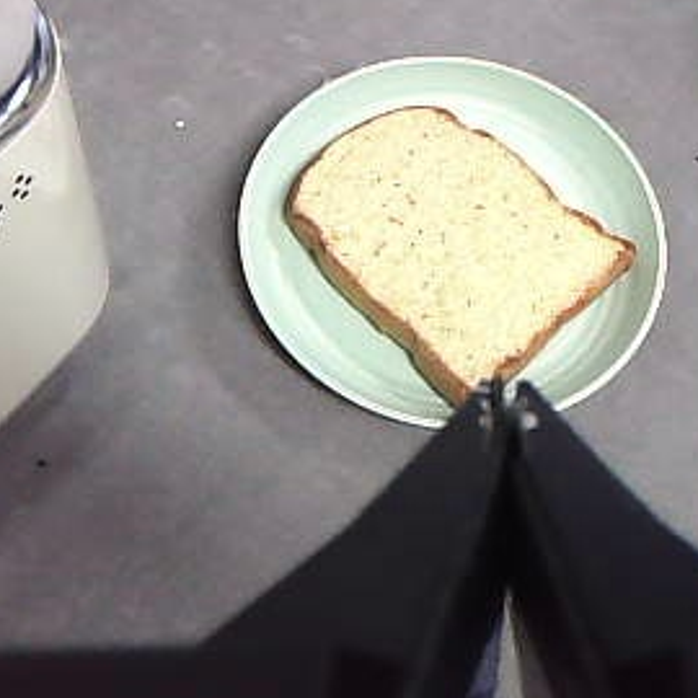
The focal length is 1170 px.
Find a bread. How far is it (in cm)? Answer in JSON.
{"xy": [448, 241], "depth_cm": 54.7}
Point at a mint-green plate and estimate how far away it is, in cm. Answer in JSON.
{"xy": [541, 120], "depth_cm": 60.9}
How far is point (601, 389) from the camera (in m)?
0.54
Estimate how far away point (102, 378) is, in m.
0.50
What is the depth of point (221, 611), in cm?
46.0
